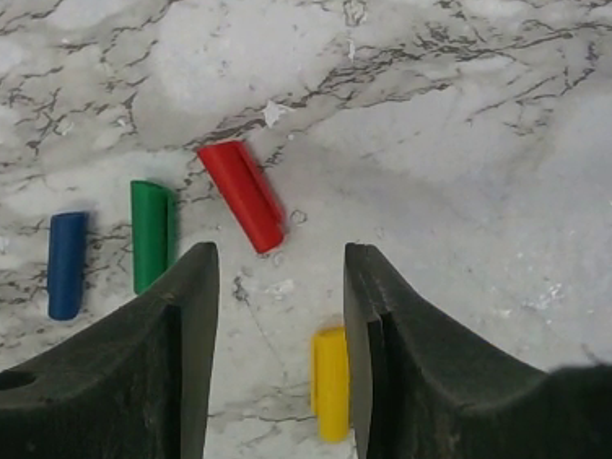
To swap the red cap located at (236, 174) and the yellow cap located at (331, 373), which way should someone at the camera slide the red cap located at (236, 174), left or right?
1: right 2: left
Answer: 1
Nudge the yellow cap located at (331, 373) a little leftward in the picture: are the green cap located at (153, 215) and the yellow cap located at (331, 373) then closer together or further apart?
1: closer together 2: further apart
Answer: 1
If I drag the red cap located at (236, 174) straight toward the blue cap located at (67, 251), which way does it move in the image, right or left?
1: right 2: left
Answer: 2
